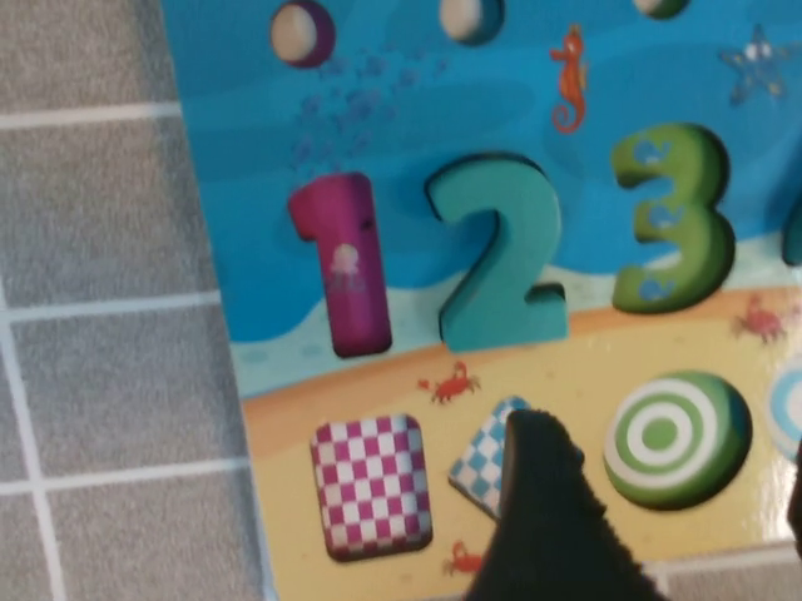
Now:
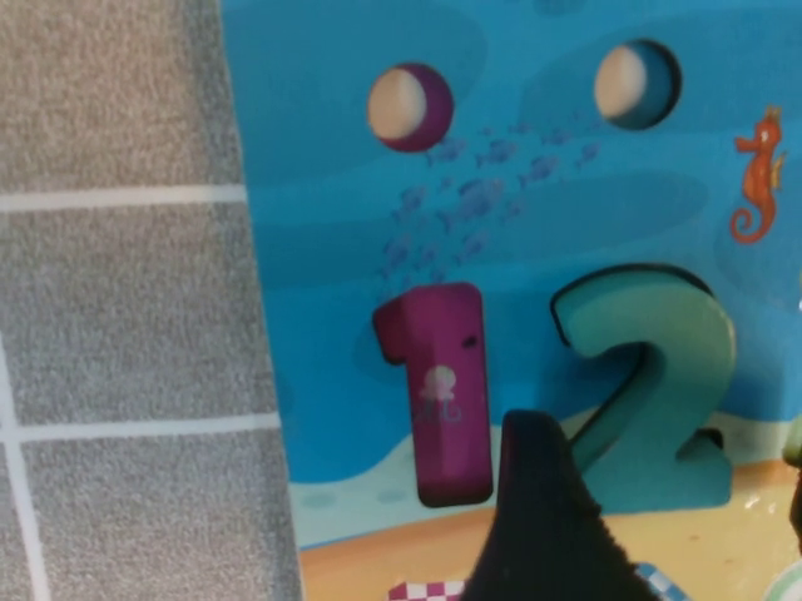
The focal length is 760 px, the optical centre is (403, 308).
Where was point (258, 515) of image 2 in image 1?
[208, 377]
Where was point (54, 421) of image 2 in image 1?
[37, 303]
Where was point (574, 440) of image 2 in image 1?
[451, 297]
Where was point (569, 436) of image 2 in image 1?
[447, 294]
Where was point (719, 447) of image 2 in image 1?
[562, 297]
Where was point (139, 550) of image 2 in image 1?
[111, 412]
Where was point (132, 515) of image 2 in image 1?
[104, 381]
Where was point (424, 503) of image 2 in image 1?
[339, 355]
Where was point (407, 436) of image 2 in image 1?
[321, 299]
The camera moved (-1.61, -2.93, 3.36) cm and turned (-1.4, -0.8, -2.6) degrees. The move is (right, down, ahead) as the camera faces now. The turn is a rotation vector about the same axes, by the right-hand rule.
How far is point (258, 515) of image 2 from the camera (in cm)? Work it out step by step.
In image 1: (208, 377)
Lens distortion: small
Without the rotation = (208, 377) rotated by (1.4, 0.8, 2.6) degrees = (217, 349)
Shift in y = 349 - 515 = -166 px
Pixels from centre = 349 - 308 = 41 px
Depth = (focal length * move down - pixels from centre * move ahead) / shift = (760 * (-2.93) - 41 * 3.36) / (-166) = (-2226.8 - 137.76) / (-166) = -2364.56 / (-166) = 14.2 cm
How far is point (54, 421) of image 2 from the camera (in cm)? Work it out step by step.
In image 1: (37, 303)
Lens distortion: small
Without the rotation = (37, 303) rotated by (1.4, 0.8, 2.6) degrees = (51, 268)
Shift in y = 268 - 421 = -153 px
Pixels from centre = 268 - 308 = -40 px
Depth = (focal length * move down - pixels from centre * move ahead) / shift = (760 * (-2.93) - (-40) * 3.36) / (-153) = (-2226.8 - (-134.4)) / (-153) = -2092.4 / (-153) = 13.7 cm
